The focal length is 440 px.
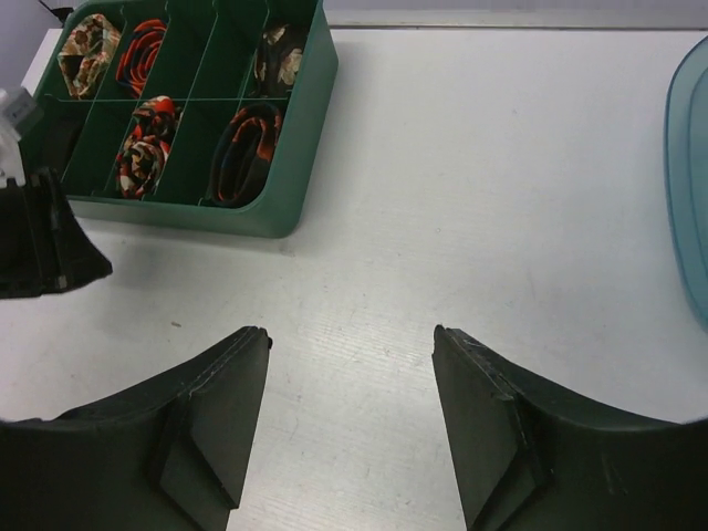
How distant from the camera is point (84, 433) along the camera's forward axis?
0.172ft

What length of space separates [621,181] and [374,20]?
0.296 metres

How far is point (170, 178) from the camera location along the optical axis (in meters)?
0.393

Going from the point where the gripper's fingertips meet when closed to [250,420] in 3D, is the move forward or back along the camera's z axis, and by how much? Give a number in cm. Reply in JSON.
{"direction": "back", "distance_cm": 1.9}

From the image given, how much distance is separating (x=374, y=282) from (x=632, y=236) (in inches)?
7.93

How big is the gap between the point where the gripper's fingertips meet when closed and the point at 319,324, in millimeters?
229

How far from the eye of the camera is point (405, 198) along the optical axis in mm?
388

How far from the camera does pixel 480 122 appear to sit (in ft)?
1.282

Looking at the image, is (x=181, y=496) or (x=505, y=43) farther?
(x=505, y=43)

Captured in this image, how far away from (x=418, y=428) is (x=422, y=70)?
0.330m

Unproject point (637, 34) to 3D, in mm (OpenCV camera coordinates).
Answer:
(249, -199, 375)

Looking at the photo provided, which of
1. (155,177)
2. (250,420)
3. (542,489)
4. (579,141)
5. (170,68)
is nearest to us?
(542,489)

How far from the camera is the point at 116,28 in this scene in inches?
19.19

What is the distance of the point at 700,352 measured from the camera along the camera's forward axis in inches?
11.46

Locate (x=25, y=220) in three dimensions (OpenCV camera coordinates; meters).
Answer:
(-0.238, -0.032, 0.315)

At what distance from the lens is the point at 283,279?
398 millimetres

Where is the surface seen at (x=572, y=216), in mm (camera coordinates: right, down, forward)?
(175, -38, 343)

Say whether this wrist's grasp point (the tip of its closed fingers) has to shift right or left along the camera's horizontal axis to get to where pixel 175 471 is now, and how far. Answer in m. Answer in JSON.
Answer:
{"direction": "left", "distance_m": 0.028}

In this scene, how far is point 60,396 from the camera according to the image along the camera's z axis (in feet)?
1.398

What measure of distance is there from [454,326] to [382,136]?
0.632 feet

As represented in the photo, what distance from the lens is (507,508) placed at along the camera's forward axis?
0.272ft

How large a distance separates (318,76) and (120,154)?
201mm

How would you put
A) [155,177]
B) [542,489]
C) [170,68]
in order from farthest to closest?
[170,68] → [155,177] → [542,489]

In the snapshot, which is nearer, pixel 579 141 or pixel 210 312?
pixel 579 141

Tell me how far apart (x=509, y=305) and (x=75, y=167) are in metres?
0.428

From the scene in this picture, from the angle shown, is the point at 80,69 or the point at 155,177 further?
the point at 80,69

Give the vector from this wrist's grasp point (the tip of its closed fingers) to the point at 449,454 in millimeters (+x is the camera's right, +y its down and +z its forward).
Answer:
(74, 120, 166)
